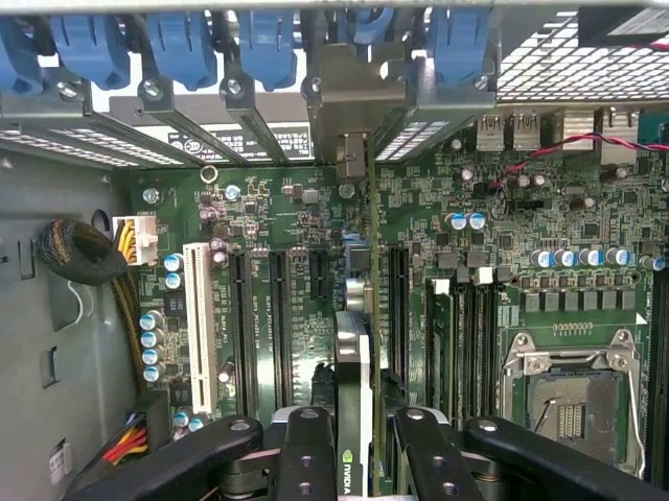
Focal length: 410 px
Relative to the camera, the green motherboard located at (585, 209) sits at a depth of 21 centimeters.
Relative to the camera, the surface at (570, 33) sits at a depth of 11 centimeters.
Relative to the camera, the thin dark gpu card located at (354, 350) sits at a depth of 13 centimeters.
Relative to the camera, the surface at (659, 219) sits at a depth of 22 centimeters.
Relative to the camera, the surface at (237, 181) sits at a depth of 21 centimeters.
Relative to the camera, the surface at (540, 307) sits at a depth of 22 centimeters.
